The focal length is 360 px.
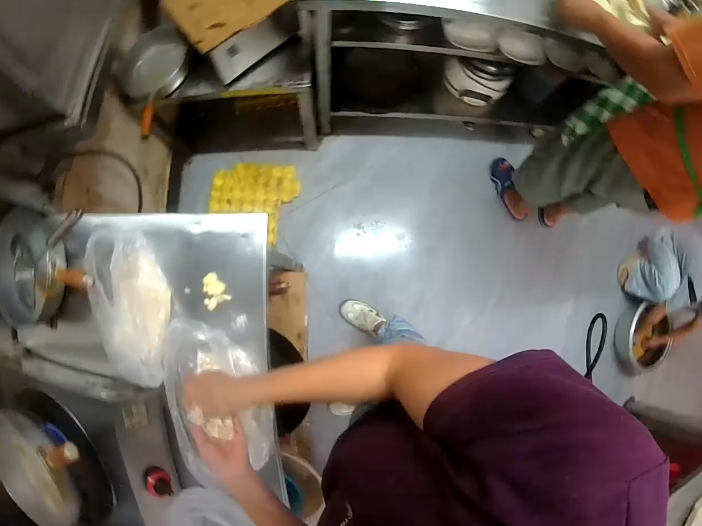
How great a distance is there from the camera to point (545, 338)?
1384 millimetres

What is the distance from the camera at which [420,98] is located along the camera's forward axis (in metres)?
1.343

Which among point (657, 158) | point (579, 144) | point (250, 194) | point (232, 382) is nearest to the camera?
point (232, 382)

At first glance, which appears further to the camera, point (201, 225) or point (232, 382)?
point (201, 225)

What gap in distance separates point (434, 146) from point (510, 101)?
0.411 meters

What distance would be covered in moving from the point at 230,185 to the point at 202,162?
7.28 inches

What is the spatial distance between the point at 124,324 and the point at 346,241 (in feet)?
3.277

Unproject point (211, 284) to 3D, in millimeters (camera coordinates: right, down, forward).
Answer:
(-247, 42, 592)

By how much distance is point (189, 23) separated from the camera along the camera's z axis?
0.680 m

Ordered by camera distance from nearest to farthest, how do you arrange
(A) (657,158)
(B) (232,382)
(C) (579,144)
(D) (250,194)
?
(B) (232,382)
(A) (657,158)
(C) (579,144)
(D) (250,194)

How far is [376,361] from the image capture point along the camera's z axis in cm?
35.6

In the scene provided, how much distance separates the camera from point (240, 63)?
85.1 centimetres

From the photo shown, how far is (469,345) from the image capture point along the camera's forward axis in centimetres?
139.9

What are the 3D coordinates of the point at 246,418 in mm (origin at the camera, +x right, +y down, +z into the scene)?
(-179, 259, 532)

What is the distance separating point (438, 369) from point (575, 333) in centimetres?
147.1

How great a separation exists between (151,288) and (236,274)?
16.4cm

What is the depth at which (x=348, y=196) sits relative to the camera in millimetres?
1419

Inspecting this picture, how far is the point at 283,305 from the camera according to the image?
1.106 m

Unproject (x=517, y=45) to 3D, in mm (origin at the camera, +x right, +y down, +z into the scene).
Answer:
(457, -618, 782)

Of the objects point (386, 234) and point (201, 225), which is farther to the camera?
point (386, 234)

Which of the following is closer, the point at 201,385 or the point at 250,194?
the point at 201,385

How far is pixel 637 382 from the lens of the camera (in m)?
1.331

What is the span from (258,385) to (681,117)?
80.9cm
